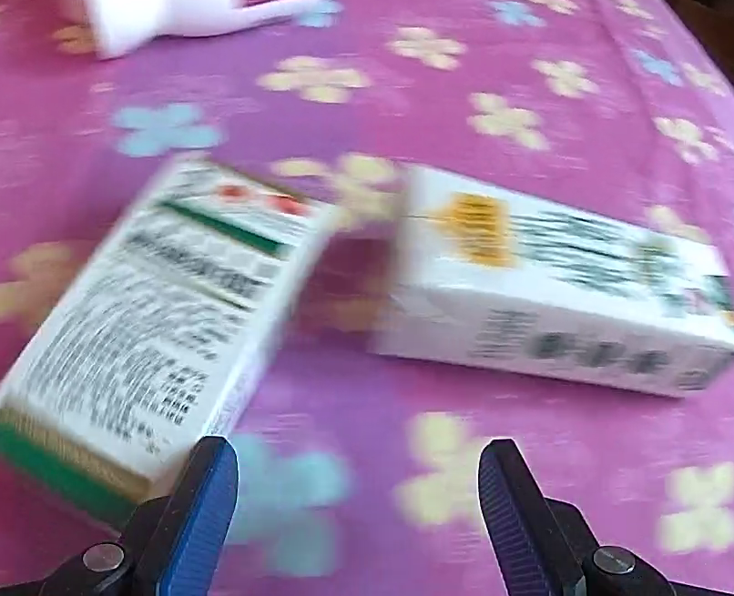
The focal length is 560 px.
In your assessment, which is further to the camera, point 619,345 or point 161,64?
point 161,64

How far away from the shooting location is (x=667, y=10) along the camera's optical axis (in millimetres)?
436

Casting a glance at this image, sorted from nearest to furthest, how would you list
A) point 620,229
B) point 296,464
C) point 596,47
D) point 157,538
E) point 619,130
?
point 157,538 < point 296,464 < point 620,229 < point 619,130 < point 596,47

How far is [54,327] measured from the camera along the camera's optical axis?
0.120 meters

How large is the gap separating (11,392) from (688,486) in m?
0.200

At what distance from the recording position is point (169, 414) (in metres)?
0.114

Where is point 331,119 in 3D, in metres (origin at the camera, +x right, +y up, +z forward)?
(-0.014, 0.073, 0.221)

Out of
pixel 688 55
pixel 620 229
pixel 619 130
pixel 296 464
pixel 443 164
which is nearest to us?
pixel 296 464

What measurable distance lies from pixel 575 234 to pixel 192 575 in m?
0.132

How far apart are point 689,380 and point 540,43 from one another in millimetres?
232

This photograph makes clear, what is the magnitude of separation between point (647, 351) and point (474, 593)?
8.4 cm

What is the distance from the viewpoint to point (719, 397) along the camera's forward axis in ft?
0.598

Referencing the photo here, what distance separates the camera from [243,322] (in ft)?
0.427

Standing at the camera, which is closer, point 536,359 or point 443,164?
point 536,359

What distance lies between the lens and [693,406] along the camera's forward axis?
0.580ft

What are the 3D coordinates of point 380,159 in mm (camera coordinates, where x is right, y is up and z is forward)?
(5, 53, 212)

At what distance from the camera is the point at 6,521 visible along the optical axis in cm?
11.4

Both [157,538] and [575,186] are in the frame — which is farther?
[575,186]

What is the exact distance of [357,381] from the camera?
15.7 cm

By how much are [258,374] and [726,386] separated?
0.175m

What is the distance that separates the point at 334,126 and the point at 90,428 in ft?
0.507

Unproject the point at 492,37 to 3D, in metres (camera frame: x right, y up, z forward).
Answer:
(0.072, 0.151, 0.295)

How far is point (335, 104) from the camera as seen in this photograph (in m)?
0.227
